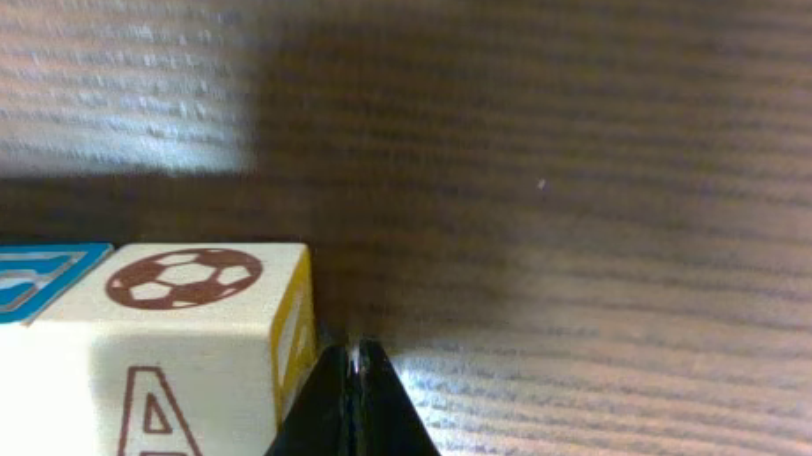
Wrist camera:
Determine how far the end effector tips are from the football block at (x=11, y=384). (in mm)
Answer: About 48 mm.
